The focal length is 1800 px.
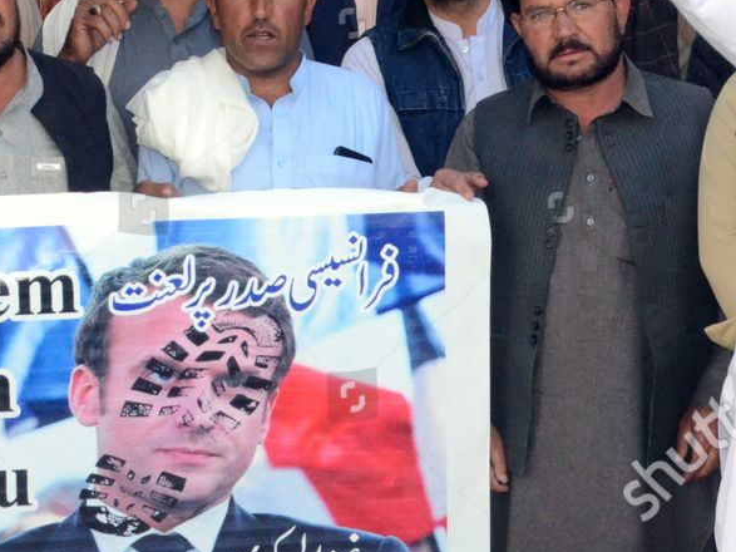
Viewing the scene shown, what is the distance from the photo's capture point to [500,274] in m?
4.15

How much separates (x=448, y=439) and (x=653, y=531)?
20.2 inches

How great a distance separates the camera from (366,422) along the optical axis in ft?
13.1

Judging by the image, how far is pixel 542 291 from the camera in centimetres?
407

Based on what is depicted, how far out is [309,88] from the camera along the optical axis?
418 centimetres

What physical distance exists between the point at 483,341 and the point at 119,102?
117 centimetres

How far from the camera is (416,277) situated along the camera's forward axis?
3.97 meters

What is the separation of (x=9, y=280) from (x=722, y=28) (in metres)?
1.57

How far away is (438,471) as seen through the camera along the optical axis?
4027 mm

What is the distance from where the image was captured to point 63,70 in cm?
417

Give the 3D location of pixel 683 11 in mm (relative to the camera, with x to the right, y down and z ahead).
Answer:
(634, -533, 3707)

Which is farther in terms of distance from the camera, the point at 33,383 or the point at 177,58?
the point at 177,58

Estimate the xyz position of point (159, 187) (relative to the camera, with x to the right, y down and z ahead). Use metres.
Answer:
(-0.47, -0.20, 4.09)

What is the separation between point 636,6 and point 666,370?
133 centimetres

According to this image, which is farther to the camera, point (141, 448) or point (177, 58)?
point (177, 58)

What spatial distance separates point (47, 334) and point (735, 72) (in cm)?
185

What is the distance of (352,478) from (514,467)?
1.26 feet

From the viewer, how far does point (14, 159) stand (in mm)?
4053

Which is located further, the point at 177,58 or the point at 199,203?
the point at 177,58

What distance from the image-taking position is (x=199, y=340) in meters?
3.90

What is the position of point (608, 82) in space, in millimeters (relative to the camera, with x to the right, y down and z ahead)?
(540, -438, 4136)
